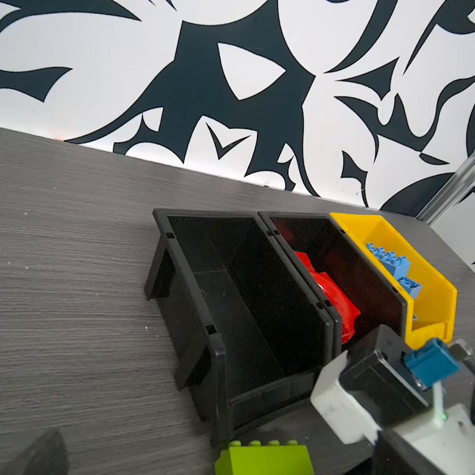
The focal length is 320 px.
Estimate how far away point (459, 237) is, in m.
0.774
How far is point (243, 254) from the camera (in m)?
0.357
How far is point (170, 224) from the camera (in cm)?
29.3
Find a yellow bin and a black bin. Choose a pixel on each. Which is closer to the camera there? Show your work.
Yellow bin: at (369, 229), depth ≈ 47.4 cm
Black bin: at (249, 325), depth ≈ 34.0 cm
Comparison: 34.0 < 47.4
Closer to the camera: black bin
